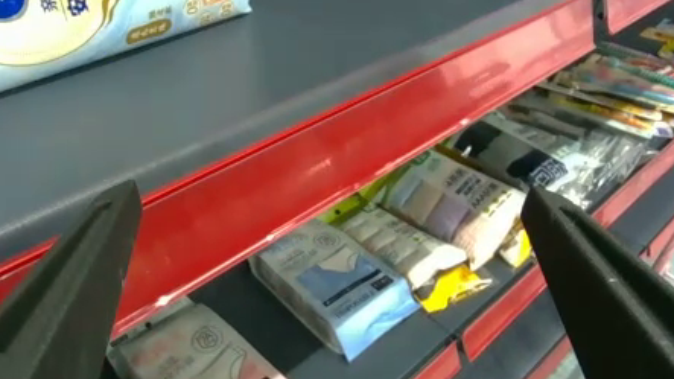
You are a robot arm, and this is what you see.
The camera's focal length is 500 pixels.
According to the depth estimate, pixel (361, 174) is 24.0 cm from the camera.
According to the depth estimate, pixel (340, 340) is 56.0 cm from the camera.
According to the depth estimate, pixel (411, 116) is 25.6 cm from the camera.
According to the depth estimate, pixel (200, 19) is 26.7 cm from the camera.
